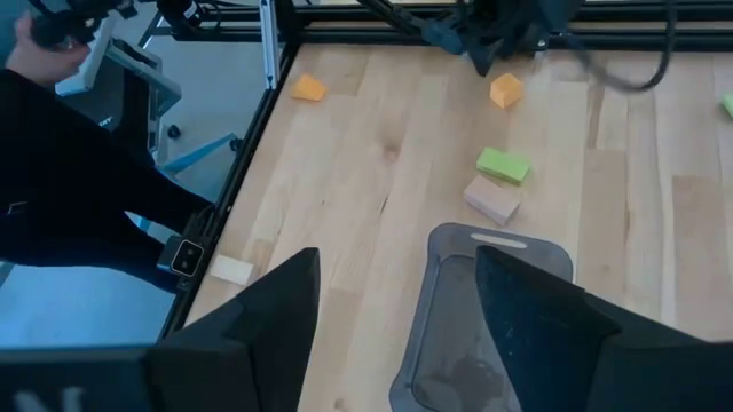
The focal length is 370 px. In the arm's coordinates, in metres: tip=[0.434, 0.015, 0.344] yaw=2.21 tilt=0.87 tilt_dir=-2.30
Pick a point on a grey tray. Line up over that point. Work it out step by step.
Grey tray: at (451, 379)
Going straight down, the gripper lands at: (447, 367)
Offset right in the image ≈ 0.003 m
Offset up in the image ≈ -0.011 m
Image right, in the arm's axes = (cos(yaw), sin(yaw)) = (cos(2.21), sin(2.21)) = (-0.597, 0.803)
Image up, in the arm's axes = (-sin(yaw), cos(yaw)) = (-0.803, -0.597)
Move = offset right × image right + offset up × image up = 0.003 × (-0.597, 0.803) + (-0.011) × (-0.803, -0.597) = (0.007, 0.009) m
New position = tip + move = (0.434, 0.015) + (0.007, 0.009) = (0.441, 0.024) m
Distance to move = √(0.007² + 0.009²) = 0.011 m
Already lined up (within 0.02 m)? 0.011 < 0.02, so yes
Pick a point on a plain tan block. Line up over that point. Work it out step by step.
Plain tan block: at (489, 198)
Going straight down, the gripper lands at: (447, 367)
Offset right in the image ≈ 0.071 m
Offset up in the image ≈ 0.195 m
Image right, in the arm's axes = (cos(yaw), sin(yaw)) = (cos(2.21), sin(2.21)) = (-0.597, 0.803)
Image up, in the arm's axes = (-sin(yaw), cos(yaw)) = (-0.803, -0.597)
Move = offset right × image right + offset up × image up = 0.071 × (-0.597, 0.803) + 0.195 × (-0.803, -0.597) = (-0.199, -0.059) m
New position = tip + move = (0.434, 0.015) + (-0.199, -0.059) = (0.235, -0.044) m
Distance to move = √((-0.199)² + (-0.059)²) = 0.208 m
Already lined up (within 0.02 m)? 0.208 ≥ 0.02, so no
